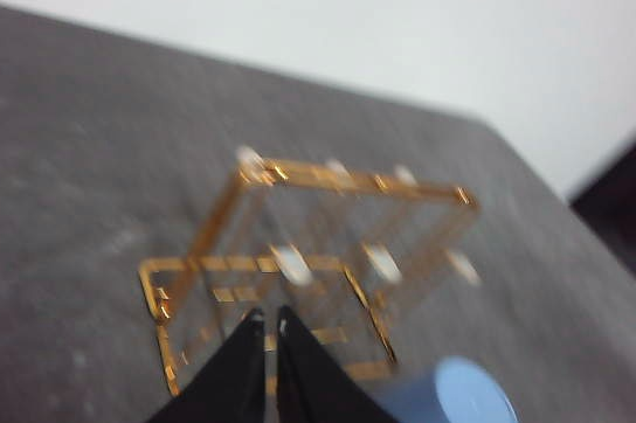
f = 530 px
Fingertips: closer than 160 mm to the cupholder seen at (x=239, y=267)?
Nope.
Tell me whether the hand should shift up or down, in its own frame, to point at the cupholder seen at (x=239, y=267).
Down.
